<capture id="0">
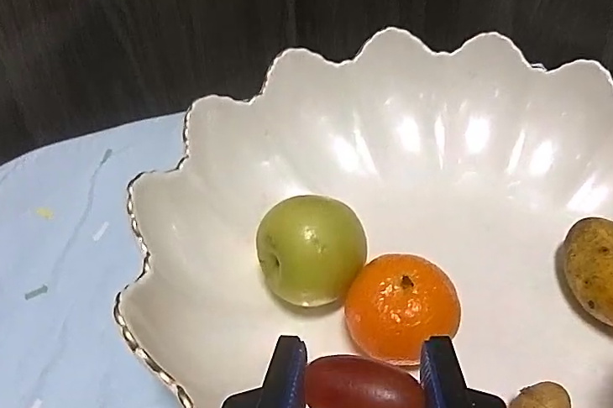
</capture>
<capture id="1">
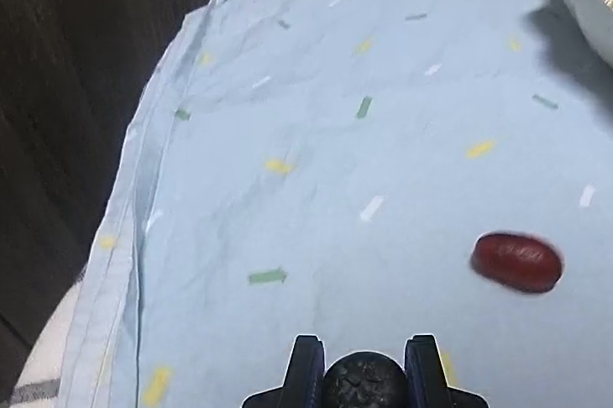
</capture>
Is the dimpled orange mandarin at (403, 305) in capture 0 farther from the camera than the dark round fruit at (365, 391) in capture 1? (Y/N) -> Y
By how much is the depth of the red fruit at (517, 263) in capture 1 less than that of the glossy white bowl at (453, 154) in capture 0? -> 121mm
